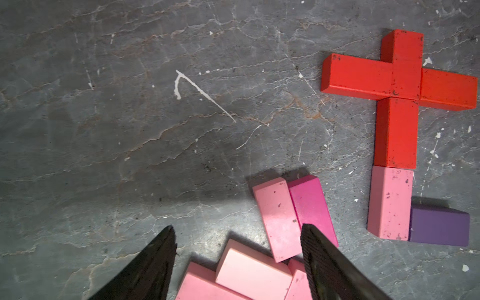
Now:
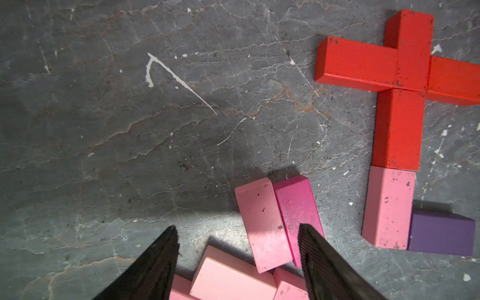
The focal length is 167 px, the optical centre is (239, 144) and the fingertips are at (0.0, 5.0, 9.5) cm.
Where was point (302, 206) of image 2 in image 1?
[313, 202]
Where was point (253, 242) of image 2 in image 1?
[271, 235]
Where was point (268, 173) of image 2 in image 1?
[282, 173]
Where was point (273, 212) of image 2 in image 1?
[288, 207]
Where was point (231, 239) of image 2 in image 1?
[250, 233]
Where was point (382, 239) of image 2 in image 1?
[385, 231]
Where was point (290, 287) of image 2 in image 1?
[305, 275]
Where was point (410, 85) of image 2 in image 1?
[405, 94]
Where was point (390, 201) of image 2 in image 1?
[392, 197]
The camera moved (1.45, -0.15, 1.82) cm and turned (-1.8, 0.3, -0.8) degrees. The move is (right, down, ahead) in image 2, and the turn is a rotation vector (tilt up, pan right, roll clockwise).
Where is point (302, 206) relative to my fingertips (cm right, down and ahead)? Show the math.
In image 1: (313, 202)
Lens distortion: small
Without the rotation = (313, 202) rotated by (1.8, -0.3, 0.8) degrees = (310, 197)
Shift in y = 197 - 206 = -9 px, too small to triangulate
Estimated depth ≈ 12.8 cm
Right of the camera ≈ 4.8 cm
Down from the camera ≈ 4.4 cm
Offset = (right, down, depth) - fingertips = (4.8, 4.4, 12.8) - (0.0, 5.0, 9.5) = (4.8, -0.6, 3.3) cm
Between the fingers? no
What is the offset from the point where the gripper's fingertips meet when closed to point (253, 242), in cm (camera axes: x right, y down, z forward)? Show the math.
In image 1: (271, 235)
Lens distortion: small
Without the rotation = (271, 235) rotated by (1.8, -0.3, 0.8) degrees = (268, 229)
Shift in x = 268 - 253 = 15 px
Pixels from centre = 268 - 239 = 29 px
Depth = (focal length · move right - pixels from centre · move ahead) / shift = (167 · 1.45 - 29 · 1.82) / 15 = (242.15 - 52.78) / 15 = 189.37 / 15 = 12.6 cm
Right of the camera ≈ 1.1 cm
Down from the camera ≈ 7.0 cm
Offset = (right, down, depth) - fingertips = (1.1, 7.0, 12.6) - (0.0, 5.0, 9.5) = (1.1, 2.0, 3.1) cm
Between the fingers? no
